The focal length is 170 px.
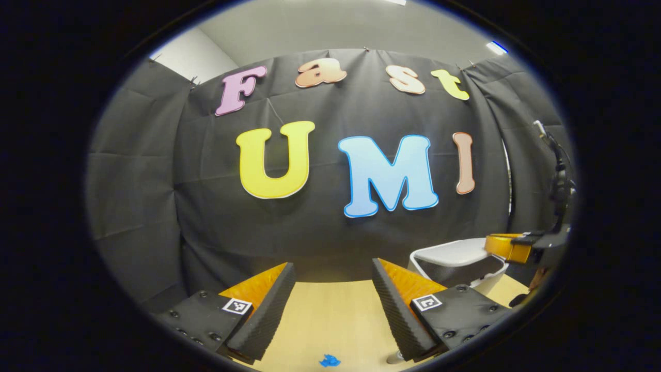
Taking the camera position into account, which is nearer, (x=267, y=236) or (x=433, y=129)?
(x=433, y=129)

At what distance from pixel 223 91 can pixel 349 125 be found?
27.39 inches

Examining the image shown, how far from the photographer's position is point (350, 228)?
1.920 ft

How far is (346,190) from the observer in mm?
574

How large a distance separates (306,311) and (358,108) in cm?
86.3

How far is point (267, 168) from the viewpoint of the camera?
57.7cm

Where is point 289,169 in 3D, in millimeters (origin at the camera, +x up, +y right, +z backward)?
(86, -148, -564)

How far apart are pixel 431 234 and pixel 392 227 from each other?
0.513ft

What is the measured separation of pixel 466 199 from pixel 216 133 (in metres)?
1.076

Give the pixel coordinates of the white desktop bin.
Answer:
(456, 253)

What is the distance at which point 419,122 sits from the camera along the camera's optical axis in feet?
1.595

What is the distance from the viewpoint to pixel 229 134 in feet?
1.920

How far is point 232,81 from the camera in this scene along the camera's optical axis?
0.551 meters

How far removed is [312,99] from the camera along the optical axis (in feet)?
1.779

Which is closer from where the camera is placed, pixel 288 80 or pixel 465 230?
pixel 465 230

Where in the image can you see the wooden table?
(330, 315)

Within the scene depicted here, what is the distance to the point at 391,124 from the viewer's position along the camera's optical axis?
0.518 meters

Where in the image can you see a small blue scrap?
(329, 360)

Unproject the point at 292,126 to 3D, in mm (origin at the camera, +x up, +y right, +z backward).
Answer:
(269, -146, -560)
